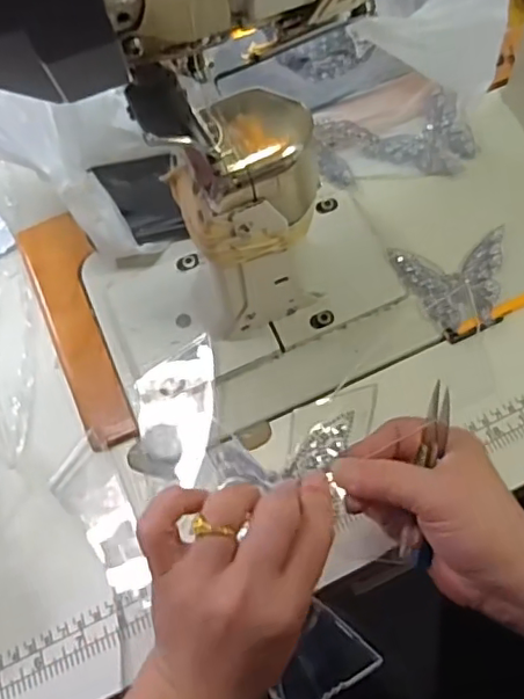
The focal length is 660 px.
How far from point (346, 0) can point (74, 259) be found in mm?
326

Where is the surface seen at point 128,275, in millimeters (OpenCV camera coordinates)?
(-97, -56, 497)

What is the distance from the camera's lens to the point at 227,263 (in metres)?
0.374

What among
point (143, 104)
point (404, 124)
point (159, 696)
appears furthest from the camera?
point (404, 124)

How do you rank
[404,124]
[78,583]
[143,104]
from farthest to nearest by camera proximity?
[404,124], [78,583], [143,104]

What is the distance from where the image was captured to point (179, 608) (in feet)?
0.989

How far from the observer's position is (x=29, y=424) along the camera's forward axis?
1.566 feet

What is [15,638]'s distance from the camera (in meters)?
0.412

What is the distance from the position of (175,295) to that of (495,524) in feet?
0.909

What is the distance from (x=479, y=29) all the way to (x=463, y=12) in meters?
0.018

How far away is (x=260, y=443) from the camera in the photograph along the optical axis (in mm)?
446

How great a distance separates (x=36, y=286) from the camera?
1.697ft

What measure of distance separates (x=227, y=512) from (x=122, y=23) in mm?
199

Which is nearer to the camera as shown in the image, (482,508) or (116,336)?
(482,508)

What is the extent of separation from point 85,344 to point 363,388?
0.203 metres

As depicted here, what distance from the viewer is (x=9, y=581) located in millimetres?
430

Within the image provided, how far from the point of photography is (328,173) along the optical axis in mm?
503

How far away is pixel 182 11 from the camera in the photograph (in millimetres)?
219

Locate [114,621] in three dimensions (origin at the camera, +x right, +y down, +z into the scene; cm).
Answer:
(-8.6, 16.2, 40.7)

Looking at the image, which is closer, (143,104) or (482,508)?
(143,104)

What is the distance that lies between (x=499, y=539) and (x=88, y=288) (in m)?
0.340

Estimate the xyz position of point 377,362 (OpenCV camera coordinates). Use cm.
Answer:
(8.3, 0.8, 45.8)

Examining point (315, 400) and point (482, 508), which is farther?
point (315, 400)
